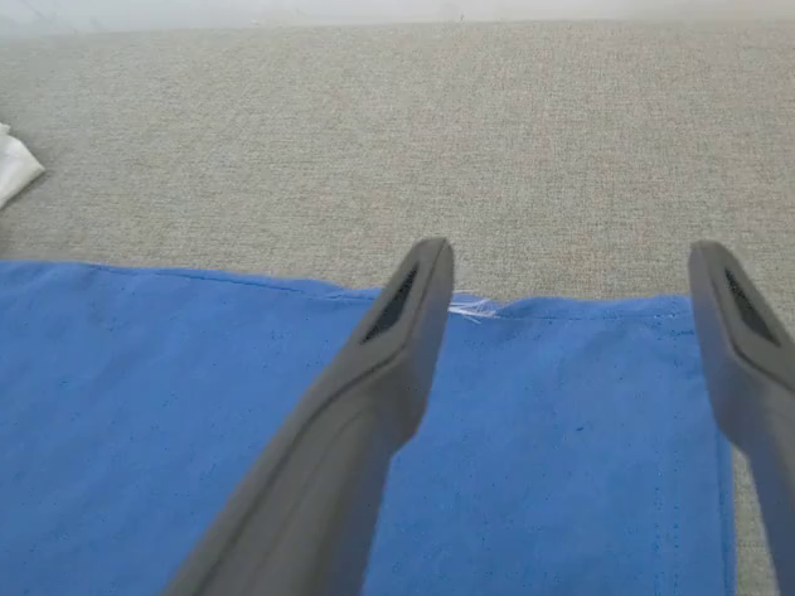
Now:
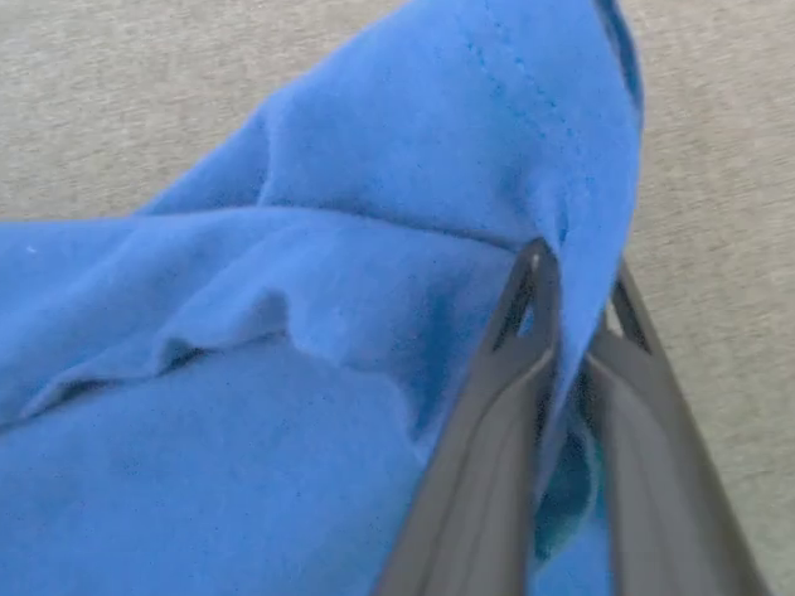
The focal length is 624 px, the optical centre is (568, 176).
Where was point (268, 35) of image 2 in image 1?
hidden
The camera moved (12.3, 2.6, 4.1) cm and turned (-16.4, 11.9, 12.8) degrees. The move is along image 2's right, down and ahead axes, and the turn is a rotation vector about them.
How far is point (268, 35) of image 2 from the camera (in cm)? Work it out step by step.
Same point in image 1: hidden, so can't triangulate
Depth by eye ≈ 19.0 cm
